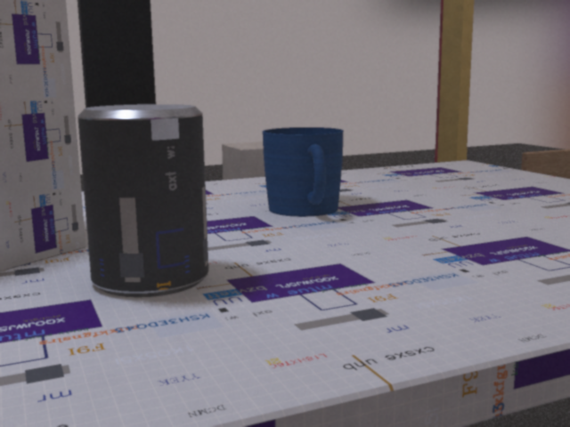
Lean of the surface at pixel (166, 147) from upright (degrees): 0
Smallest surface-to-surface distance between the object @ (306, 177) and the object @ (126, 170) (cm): 14.9
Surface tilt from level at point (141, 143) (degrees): 90
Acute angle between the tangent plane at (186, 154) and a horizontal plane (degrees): 90
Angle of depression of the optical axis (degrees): 12
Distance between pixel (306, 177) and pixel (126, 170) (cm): 24.1
